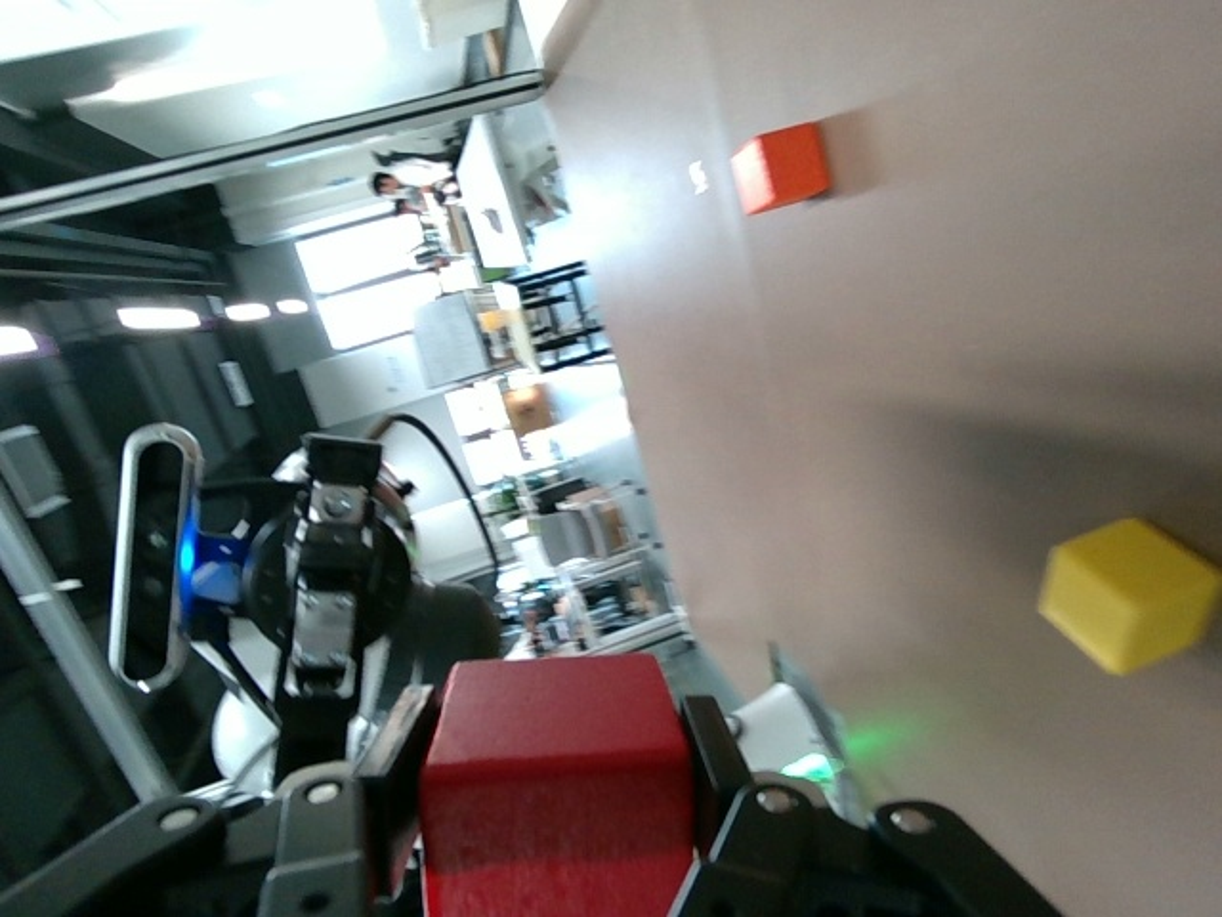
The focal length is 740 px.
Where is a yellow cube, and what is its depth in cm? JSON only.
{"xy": [1127, 593], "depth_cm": 34.4}
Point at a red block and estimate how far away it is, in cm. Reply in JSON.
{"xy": [558, 768], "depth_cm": 13.7}
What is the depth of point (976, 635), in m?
0.559
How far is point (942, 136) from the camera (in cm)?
42.9
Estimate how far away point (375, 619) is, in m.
0.322
